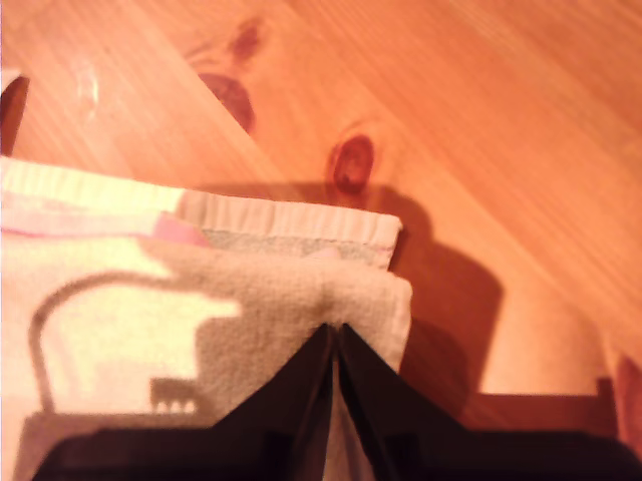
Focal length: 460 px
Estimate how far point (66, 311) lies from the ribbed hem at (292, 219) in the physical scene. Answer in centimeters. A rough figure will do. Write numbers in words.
Eight centimetres.

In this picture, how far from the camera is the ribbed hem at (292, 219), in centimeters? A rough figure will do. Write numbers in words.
Sixteen centimetres.

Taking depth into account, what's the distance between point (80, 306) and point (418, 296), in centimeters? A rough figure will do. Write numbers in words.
Eleven centimetres.

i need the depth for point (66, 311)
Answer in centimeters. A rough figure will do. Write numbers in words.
Fifteen centimetres.

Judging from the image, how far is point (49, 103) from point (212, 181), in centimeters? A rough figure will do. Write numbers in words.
Eight centimetres.

